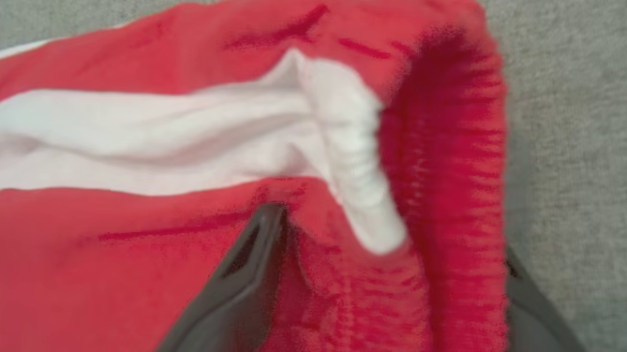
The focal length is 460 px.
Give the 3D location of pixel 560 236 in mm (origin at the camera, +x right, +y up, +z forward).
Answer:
(48, -12, 86)

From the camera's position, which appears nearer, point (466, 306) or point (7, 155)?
point (466, 306)

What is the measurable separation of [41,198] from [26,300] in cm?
2.9

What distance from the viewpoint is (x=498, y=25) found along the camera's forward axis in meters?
0.099

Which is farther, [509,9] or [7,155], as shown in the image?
[7,155]

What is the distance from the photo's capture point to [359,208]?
79mm

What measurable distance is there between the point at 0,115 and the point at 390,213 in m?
0.120

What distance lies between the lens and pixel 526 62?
94 mm

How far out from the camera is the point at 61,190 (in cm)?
13.2

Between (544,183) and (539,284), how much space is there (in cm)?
2.0

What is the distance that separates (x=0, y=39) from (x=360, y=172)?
0.196 meters

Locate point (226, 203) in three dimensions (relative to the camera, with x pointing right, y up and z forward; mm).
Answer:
(-19, -6, 106)

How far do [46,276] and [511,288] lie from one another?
120mm

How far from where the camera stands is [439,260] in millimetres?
84

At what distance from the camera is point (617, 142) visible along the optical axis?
0.084 metres

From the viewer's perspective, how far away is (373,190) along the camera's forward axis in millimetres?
78

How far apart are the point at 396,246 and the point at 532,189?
0.107ft

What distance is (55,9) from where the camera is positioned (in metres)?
0.186

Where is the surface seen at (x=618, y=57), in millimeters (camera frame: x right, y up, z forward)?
(60, 23, 86)

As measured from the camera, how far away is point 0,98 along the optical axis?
146 mm
